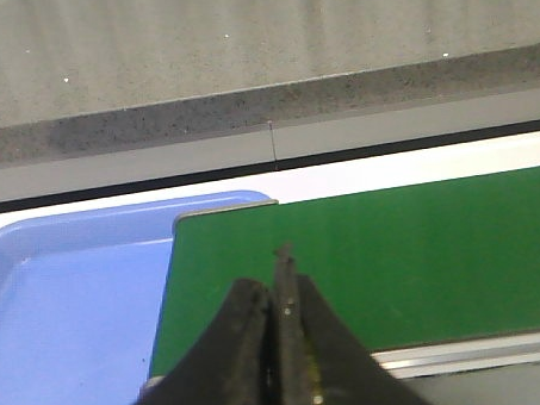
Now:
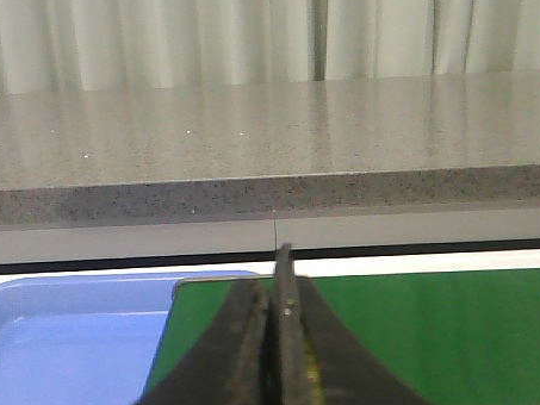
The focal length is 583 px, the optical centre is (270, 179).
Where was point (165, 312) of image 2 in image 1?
[169, 242]
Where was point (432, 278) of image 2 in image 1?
[435, 188]
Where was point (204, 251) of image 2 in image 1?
[202, 169]
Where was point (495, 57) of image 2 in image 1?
out of view
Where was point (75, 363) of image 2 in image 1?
[88, 302]
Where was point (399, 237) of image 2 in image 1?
[401, 134]
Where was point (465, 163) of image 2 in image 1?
[466, 50]
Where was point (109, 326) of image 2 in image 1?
[116, 259]
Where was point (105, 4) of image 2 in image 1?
out of view
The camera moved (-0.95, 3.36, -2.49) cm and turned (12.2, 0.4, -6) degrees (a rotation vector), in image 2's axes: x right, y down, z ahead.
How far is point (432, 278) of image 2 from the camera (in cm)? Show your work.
Same point in image 1: (435, 188)
Lens distortion: small
Corrected for the turn = (435, 188) rotated by (-12.2, -0.4, 6) degrees = (427, 332)
Shift in y = 332 − 278 = 54 px
Pixels from centre = 332 − 179 = 153 px
Depth = (focal length × move down − pixels from centre × move ahead) / shift = (583 × 3.36 − 153 × (-2.49)) / 54 = (1958.88 − (-380.97)) / 54 = 2339.85 / 54 = 43.3 cm
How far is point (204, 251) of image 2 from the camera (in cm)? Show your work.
Same point in image 1: (202, 169)
Lens distortion: small
Corrected for the turn = (202, 169) rotated by (-12.2, -0.4, 6) degrees = (191, 287)
Shift in y = 287 − 251 = 36 px
Pixels from centre = 287 − 179 = 108 px
Depth = (focal length × move down − pixels from centre × move ahead) / shift = (583 × 3.36 − 108 × (-2.49)) / 36 = (1958.88 − (-268.92)) / 36 = 2227.8 / 36 = 61.9 cm
